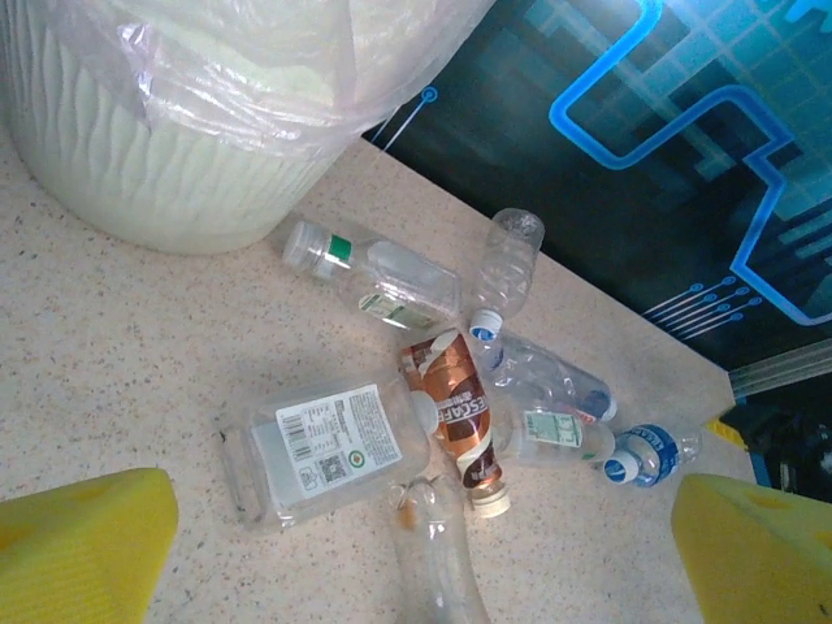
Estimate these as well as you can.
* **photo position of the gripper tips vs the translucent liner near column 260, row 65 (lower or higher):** lower
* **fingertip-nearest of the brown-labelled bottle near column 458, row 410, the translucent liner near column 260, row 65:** translucent liner
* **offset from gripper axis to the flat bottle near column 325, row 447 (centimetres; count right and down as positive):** -6.6, 16.5
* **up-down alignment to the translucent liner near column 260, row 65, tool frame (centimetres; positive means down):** -6.8
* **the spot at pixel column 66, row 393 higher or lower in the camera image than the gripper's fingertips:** higher
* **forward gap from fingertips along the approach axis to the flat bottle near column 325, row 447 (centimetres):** 19.4
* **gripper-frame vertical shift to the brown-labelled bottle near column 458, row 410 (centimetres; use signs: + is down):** 19.4
